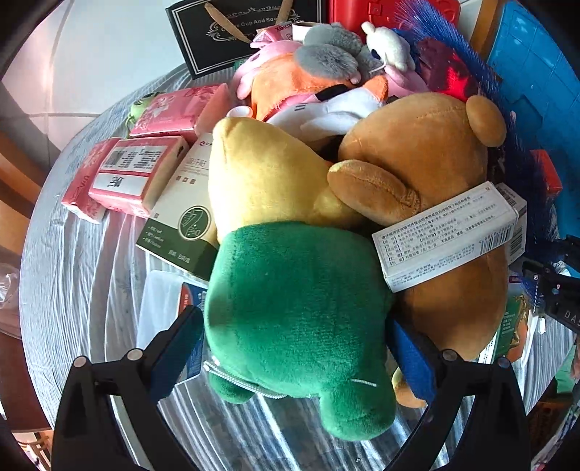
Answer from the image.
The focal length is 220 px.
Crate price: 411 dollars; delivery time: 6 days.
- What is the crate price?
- The crate price is 411 dollars.
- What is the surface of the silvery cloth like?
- The silvery cloth is shiny and wrinkled.
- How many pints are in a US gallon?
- There are 8 pints in a US gallon.
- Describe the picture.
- Plush toys and several packaged boxes are piled on a surface covered with silvery cloth, with dark gripper fingers in the foreground.
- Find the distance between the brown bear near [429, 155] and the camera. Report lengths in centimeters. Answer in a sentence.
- The estimated depth of the brown bear near [429, 155] from the camera is 8.3 cm.
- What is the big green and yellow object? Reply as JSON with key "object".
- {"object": "plush toy"}
